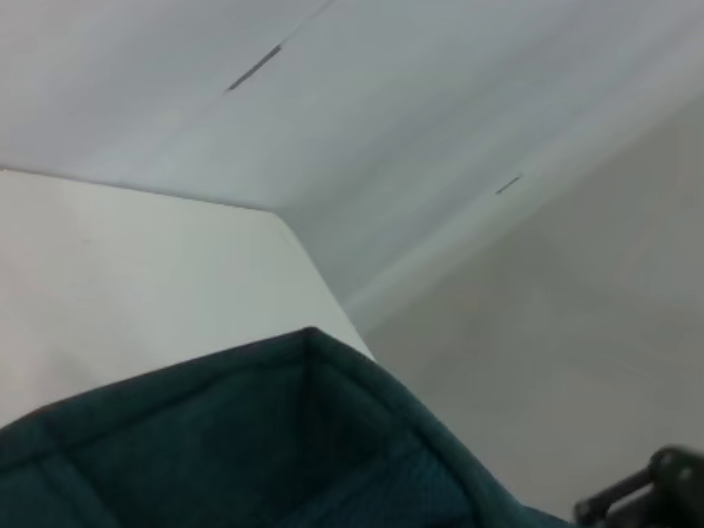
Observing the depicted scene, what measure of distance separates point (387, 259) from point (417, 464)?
1027 millimetres

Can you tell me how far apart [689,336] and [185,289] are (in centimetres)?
96.7

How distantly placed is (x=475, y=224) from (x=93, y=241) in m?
0.808

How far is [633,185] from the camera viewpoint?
4.664 ft

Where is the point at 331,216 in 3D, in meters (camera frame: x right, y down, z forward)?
(-0.020, -0.046, 0.984)

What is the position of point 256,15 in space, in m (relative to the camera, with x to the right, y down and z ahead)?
(-0.054, -0.139, 0.567)

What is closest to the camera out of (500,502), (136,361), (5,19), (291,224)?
(500,502)

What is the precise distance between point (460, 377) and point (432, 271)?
0.175 meters

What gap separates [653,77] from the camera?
1.194 meters

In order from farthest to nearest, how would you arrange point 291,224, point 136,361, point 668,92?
point 668,92, point 291,224, point 136,361

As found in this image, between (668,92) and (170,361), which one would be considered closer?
(170,361)

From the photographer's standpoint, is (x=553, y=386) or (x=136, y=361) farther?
(x=553, y=386)

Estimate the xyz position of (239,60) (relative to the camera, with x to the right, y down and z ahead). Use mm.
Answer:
(-67, -122, 604)

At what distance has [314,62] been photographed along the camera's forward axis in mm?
662

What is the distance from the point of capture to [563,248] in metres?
1.446

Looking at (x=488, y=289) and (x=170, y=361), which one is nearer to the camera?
(x=170, y=361)

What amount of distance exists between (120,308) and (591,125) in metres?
0.796

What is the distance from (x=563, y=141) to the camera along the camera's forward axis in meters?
1.228

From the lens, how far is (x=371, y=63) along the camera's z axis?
0.714 metres

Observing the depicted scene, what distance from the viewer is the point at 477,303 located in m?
1.482

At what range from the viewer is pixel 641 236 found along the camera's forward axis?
4.682 ft

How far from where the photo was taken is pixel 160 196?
2.349ft

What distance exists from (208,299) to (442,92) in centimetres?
29.1
